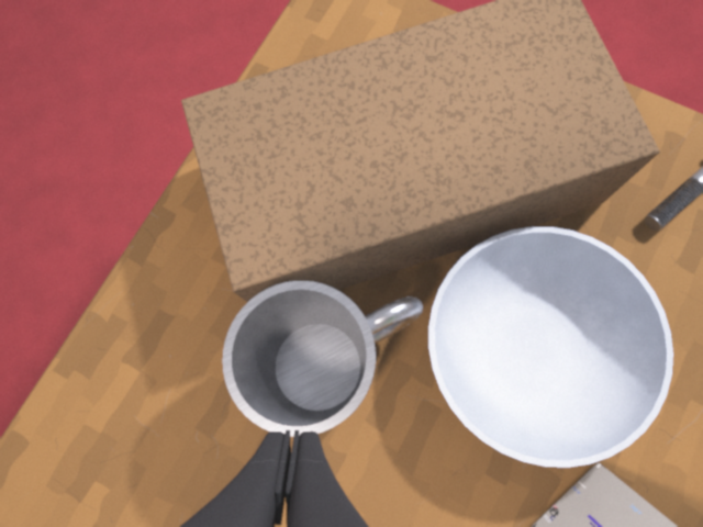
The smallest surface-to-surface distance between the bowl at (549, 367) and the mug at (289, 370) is 0.2 inches.
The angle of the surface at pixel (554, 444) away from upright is 30 deg.
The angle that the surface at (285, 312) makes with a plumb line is 4 deg.
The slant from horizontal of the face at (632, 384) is 58 deg.
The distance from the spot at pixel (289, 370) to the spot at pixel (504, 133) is 7.0 inches.
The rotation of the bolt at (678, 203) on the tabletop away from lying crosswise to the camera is 40 deg.
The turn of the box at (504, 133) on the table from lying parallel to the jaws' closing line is 18 deg.
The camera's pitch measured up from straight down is 15 deg.
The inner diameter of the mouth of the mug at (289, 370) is 2.4 inches.
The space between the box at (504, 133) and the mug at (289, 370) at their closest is 0.2 inches.
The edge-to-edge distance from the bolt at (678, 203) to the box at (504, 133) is 0.9 inches.
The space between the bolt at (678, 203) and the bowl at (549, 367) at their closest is 2.0 inches.
